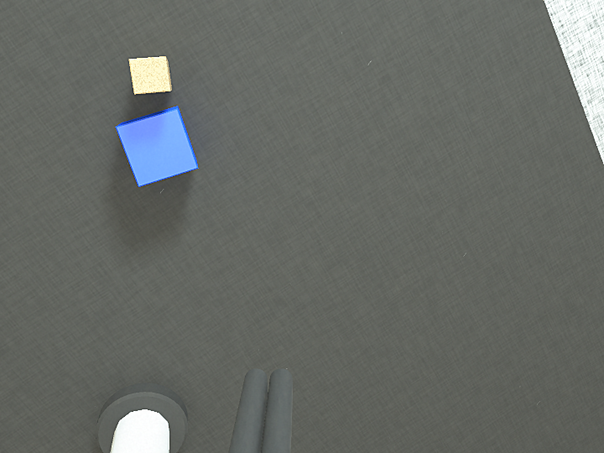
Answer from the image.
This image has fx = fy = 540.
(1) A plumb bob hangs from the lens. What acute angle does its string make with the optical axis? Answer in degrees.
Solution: 19
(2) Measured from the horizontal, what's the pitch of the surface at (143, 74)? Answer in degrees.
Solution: 0
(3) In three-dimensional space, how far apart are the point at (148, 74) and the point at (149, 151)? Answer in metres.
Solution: 0.067
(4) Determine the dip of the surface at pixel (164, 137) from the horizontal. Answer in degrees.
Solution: 0
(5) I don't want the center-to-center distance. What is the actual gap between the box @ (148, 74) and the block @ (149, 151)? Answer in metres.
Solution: 0.015
